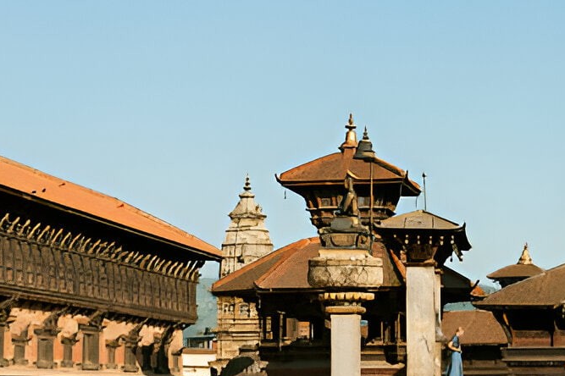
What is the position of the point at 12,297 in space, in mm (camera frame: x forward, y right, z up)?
(50670, -9189, -3739)

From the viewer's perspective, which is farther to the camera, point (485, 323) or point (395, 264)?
point (485, 323)

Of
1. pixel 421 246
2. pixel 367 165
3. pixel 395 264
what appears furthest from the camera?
pixel 367 165

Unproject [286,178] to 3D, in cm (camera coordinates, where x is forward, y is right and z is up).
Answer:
(5950, 17, 39)

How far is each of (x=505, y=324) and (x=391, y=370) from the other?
16.9 meters

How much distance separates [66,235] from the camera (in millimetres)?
55864

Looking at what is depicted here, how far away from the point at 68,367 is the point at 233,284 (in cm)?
714

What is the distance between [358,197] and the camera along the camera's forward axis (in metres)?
59.1

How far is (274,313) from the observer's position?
159 feet

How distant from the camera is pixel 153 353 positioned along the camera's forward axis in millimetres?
67423

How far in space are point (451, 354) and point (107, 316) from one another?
21325 millimetres

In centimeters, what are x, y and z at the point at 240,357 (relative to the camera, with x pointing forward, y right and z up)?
(7862, -221, -903)

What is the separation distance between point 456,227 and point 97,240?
2583cm

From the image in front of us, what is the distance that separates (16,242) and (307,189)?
13.1 metres

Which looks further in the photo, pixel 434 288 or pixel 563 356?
pixel 563 356

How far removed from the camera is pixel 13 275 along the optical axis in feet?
168

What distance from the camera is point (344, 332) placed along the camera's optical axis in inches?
1266

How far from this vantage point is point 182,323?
71362 millimetres

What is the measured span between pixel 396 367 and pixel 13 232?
14.5m

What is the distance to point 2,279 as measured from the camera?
165 feet

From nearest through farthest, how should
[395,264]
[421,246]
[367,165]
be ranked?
[421,246] < [395,264] < [367,165]

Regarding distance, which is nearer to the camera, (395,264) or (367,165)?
(395,264)

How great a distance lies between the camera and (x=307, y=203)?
59.6 m
